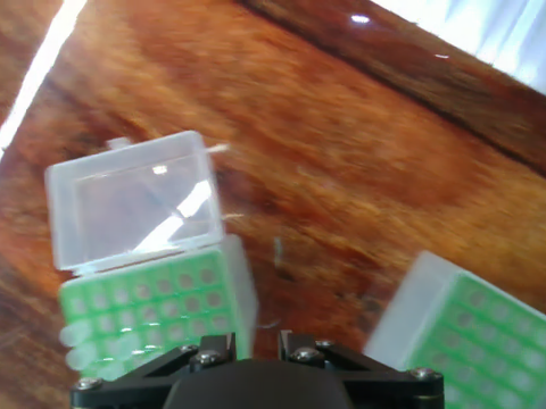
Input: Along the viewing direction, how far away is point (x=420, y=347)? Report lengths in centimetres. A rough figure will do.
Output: 37 centimetres
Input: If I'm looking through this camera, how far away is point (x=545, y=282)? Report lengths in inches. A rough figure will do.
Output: 19 inches
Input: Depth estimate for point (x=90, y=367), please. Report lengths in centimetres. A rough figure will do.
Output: 38 centimetres
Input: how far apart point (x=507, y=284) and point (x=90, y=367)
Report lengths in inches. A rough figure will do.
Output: 15 inches
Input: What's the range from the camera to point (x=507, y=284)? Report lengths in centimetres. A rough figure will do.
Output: 49 centimetres
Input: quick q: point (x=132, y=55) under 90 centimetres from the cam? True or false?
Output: true
